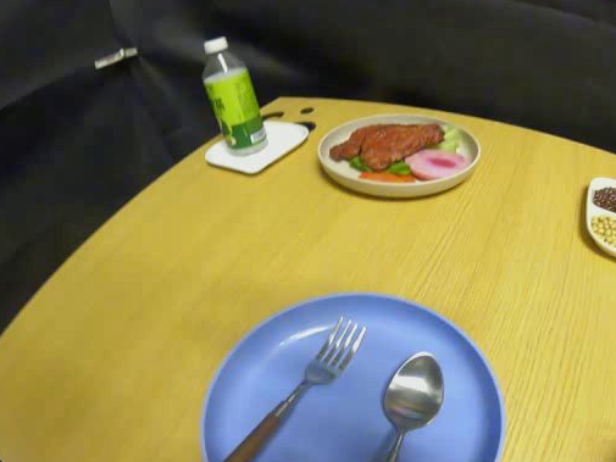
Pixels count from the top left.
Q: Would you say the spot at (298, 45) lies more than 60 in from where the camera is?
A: No.
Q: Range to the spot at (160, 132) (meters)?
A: 0.966
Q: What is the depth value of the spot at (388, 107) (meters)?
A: 0.698
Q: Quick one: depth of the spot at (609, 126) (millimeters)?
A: 526
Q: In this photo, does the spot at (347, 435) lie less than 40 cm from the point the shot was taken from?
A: Yes.
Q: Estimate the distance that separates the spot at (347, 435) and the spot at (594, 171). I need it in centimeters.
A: 51.8
